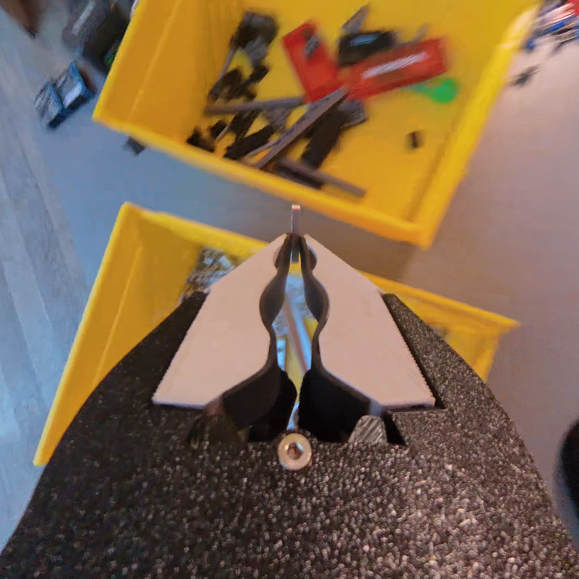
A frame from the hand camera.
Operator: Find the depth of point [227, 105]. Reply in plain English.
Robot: I'd estimate 12.0 inches.
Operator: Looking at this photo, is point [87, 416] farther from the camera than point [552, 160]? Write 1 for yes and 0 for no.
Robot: 0
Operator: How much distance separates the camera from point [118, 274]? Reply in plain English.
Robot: 9.5 inches or so.
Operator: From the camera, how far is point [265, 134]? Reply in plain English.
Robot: Roughly 11.5 inches.
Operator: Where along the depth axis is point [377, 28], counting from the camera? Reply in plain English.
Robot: 10.2 inches from the camera.
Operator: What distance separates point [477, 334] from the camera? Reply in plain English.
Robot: The depth is 8.2 inches.
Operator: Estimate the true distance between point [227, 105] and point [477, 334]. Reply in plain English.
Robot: About 12.9 inches apart.
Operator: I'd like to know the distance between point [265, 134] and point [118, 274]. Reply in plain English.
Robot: Around 7.7 inches, point to point.
